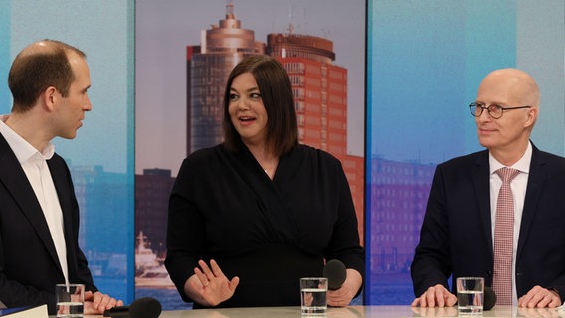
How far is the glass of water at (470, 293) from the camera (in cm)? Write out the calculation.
Opposite edges: (470, 277), (470, 314)
Real size across the view ~ 13.0 cm
Apparent size = 314 - 277 = 37 px
Focal length ~ 940 px
Distance from the camera = focal length * real size / apparent size = 940 * 13.0 / 37 = 330.3 cm
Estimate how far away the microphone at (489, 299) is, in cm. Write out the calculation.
Opposite edges: (489, 286), (488, 310)
Real size across the view ~ 8.9 cm
Apparent size = sqrt((489 - 488)**2 + (310 - 286)**2) = 24 px
Distance from the camera = focal length * real size / apparent size = 940 * 8.9 / 24 = 348.6 cm
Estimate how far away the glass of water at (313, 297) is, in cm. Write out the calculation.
Opposite edges: (312, 277), (312, 316)
Real size across the view ~ 13.3 cm
Apparent size = 316 - 277 = 39 px
Distance from the camera = focal length * real size / apparent size = 940 * 13.3 / 39 = 320.6 cm
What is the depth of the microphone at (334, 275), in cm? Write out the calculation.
Opposite edges: (334, 259), (334, 290)
Real size across the view ~ 11.3 cm
Apparent size = 290 - 259 = 31 px
Distance from the camera = focal length * real size / apparent size = 940 * 11.3 / 31 = 342.6 cm
